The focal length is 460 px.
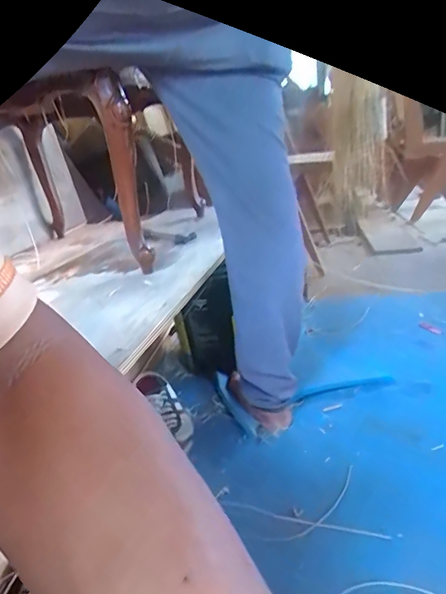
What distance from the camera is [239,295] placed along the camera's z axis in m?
0.844

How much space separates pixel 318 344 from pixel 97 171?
3.299 ft

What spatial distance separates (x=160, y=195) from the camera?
5.325 ft

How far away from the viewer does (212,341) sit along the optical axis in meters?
1.052

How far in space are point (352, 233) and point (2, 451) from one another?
1939 millimetres

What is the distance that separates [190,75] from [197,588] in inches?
29.01

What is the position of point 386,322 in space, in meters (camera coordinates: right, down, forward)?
(0.485, 0.074, 1.354)

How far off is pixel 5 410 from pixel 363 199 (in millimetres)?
1985

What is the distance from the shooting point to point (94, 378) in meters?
0.193

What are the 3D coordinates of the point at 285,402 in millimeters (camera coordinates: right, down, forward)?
(122, 205, 887)

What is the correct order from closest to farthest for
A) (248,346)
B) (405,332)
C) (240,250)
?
(240,250) < (248,346) < (405,332)

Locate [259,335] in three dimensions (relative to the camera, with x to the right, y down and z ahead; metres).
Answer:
(0.068, 0.072, 0.862)

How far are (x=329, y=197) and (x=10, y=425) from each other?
6.566ft

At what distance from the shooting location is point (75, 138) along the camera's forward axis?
1.616 metres

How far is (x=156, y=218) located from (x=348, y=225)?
0.960 metres

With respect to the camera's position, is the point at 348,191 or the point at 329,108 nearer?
the point at 329,108

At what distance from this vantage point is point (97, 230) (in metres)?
1.557

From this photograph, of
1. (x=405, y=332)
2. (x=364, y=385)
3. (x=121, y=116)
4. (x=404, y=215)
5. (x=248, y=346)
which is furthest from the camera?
(x=404, y=215)

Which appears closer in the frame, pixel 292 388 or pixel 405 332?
pixel 292 388

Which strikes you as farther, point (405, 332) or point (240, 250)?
point (405, 332)

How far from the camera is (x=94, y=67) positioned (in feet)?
2.333

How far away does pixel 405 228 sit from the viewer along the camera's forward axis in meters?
2.142

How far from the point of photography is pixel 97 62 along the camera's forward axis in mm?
710
